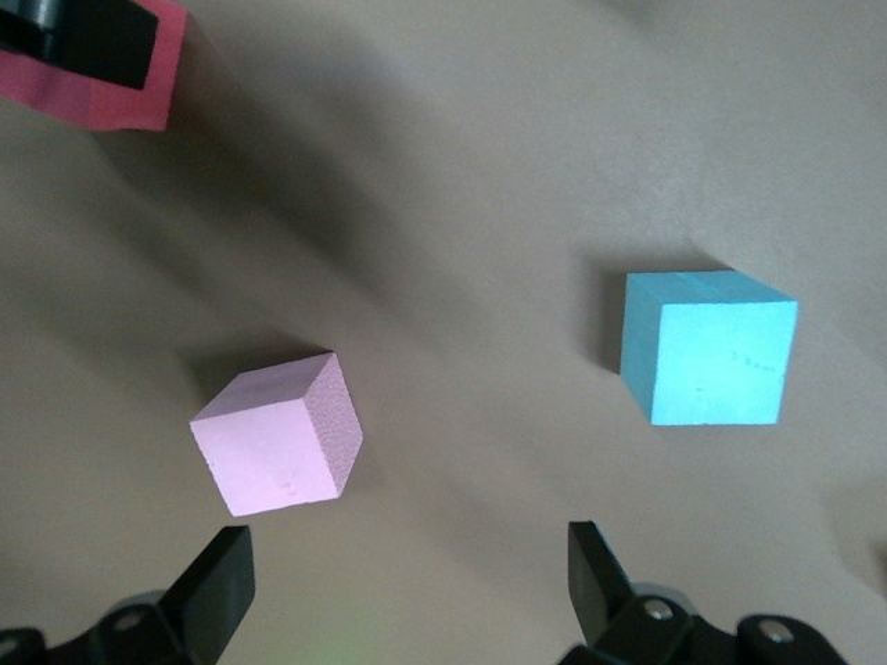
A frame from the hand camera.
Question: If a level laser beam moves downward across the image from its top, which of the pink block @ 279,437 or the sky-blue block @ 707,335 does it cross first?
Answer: the sky-blue block

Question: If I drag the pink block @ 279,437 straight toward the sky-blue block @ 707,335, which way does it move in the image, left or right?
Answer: right

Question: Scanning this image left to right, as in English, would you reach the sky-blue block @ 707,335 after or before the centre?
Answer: after

